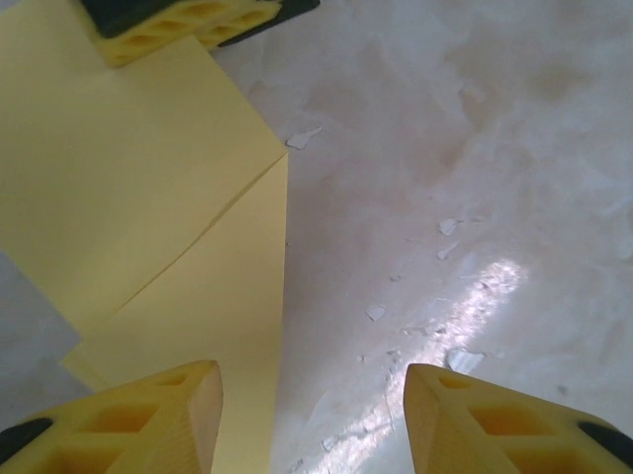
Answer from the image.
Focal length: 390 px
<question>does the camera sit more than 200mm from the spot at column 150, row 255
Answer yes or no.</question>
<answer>no</answer>
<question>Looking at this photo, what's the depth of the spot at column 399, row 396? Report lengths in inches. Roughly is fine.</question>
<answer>about 6in</answer>
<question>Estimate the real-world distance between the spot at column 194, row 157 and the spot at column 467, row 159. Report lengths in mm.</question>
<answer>about 115mm</answer>
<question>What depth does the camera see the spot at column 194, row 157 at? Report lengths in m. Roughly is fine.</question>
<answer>about 0.12m</answer>
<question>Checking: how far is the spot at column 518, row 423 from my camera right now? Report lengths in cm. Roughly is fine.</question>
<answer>about 7cm</answer>
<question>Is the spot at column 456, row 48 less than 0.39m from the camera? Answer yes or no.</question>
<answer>yes</answer>
